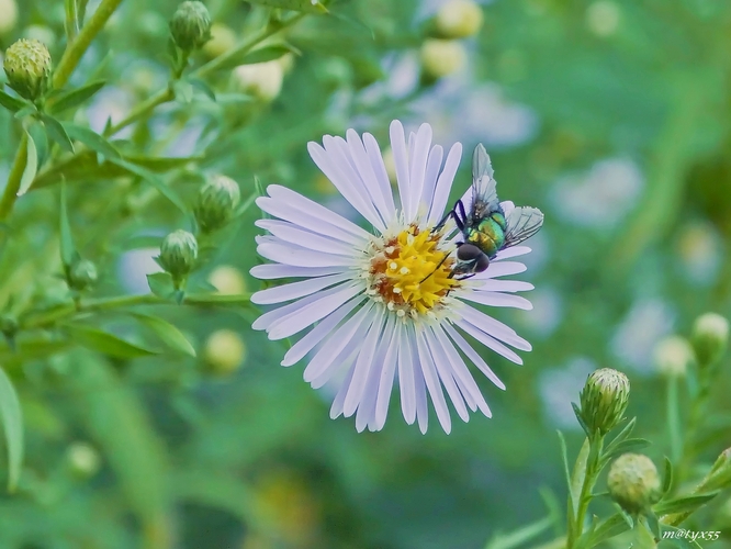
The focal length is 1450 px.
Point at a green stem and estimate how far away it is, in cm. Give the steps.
Location: (117, 304)
Edge pixels: (19, 322), (247, 295)
Apparent span = sqrt((247 - 19)^2 + (322 - 295)^2) = 230 px
Actual span ≈ 2.0 cm
Depth = focal length * actual span / apparent span = 1450 * 2.0 / 230 = 12.6 cm
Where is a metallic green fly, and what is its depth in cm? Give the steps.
Location: (486, 222)
Edge pixels: (473, 276), (484, 147)
Apparent span = sqrt((484 - 473)^2 + (276 - 147)^2) = 129 px
Actual span ≈ 1.3 cm
Depth = focal length * actual span / apparent span = 1450 * 1.3 / 129 = 14.6 cm
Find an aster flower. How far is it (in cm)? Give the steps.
Location: (383, 283)
Edge pixels: (324, 138), (445, 430)
Apparent span = sqrt((445 - 324)^2 + (430 - 138)^2) = 316 px
Actual span ≈ 2.9 cm
Depth = focal length * actual span / apparent span = 1450 * 2.9 / 316 = 13.3 cm
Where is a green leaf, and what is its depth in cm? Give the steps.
Location: (104, 168)
Edge pixels: (38, 175), (199, 159)
Apparent span = sqrt((199 - 38)^2 + (175 - 159)^2) = 162 px
Actual span ≈ 1.4 cm
Depth = focal length * actual span / apparent span = 1450 * 1.4 / 162 = 12.5 cm
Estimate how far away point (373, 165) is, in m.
0.130
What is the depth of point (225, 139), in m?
0.154
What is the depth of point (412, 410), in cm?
12.9
